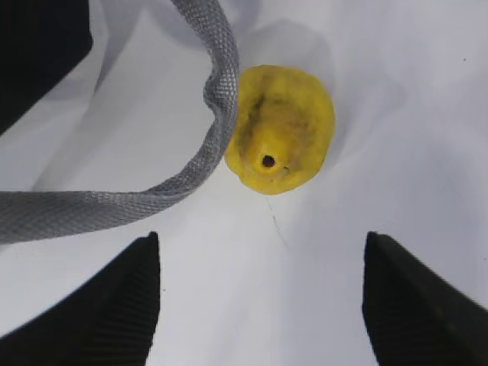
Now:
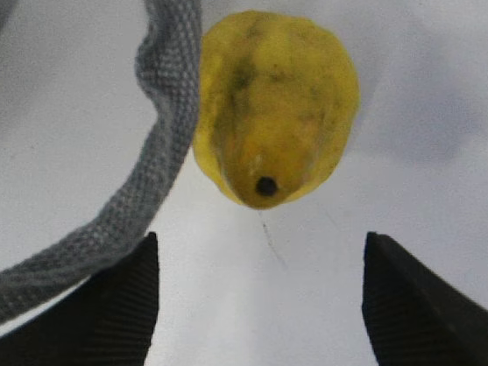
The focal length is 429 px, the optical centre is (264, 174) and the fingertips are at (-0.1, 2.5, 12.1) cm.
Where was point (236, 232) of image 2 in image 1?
[253, 220]
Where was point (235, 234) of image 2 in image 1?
[252, 222]
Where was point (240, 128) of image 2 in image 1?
[254, 130]
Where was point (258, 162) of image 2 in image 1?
[263, 146]
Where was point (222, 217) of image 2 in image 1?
[243, 208]
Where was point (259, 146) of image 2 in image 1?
[265, 138]
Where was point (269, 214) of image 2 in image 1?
[275, 200]
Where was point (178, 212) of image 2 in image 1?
[212, 202]
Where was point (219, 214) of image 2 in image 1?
[239, 205]
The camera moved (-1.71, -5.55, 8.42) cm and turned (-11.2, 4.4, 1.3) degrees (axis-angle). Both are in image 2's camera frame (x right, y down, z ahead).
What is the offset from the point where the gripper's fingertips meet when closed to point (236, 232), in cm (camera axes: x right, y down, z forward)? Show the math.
Same point in image 1: (253, 220)
Lens distortion: small
With the camera's turn undone = (253, 220) rotated by (11.2, -4.4, -1.3) degrees = (220, 136)
Disparity in y = 136 - 232 = -96 px
Pixels from centre = 136 - 174 = -38 px
Depth = (focal length · move down - pixels from centre · move ahead) / disparity = (429 · (-5.55) - (-38) · 8.42) / (-96) = (-2380.95 - (-319.96)) / (-96) = -2060.99 / (-96) = 21.5 cm
Right of the camera = (x - centre x) · depth / focal length = (236 - 264) · 21.5 / 429 = -1.4 cm
Down from the camera = (y - centre y) · depth / focal length = (232 - 174) · 21.5 / 429 = 2.9 cm
From the fingertips = (right, down, depth) - fingertips = (-1.4, 2.9, 21.5) - (-0.1, 2.5, 12.1) = (-1.3, 0.4, 9.4) cm
Between the fingers? no
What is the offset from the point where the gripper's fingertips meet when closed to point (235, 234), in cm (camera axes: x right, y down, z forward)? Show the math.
Same point in image 1: (252, 222)
Lens distortion: small
With the camera's turn undone = (252, 222) rotated by (11.2, -4.4, -1.3) degrees = (219, 138)
Disparity in y = 138 - 234 = -96 px
Pixels from centre = 138 - 174 = -36 px
Depth = (focal length · move down - pixels from centre · move ahead) / disparity = (429 · (-5.55) - (-36) · 8.42) / (-96) = (-2380.95 - (-303.12)) / (-96) = -2077.83 / (-96) = 21.6 cm
Right of the camera = (x - centre x) · depth / focal length = (235 - 264) · 21.6 / 429 = -1.5 cm
Down from the camera = (y - centre y) · depth / focal length = (234 - 174) · 21.6 / 429 = 3.0 cm
From the fingertips = (right, down, depth) - fingertips = (-1.5, 3.0, 21.6) - (-0.1, 2.5, 12.1) = (-1.4, 0.5, 9.5) cm
Between the fingers? no
